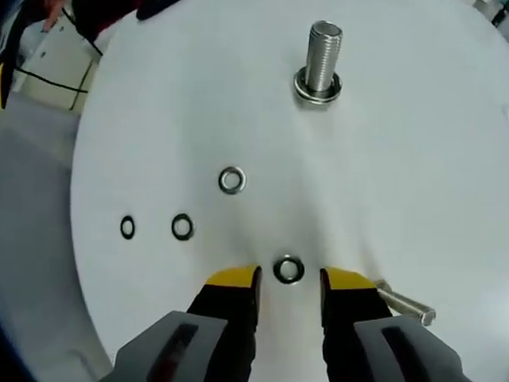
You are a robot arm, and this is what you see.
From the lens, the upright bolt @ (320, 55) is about 4 inches away.
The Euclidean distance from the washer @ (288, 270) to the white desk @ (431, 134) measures 6 inches.
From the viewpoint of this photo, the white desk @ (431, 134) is 6 inches away.
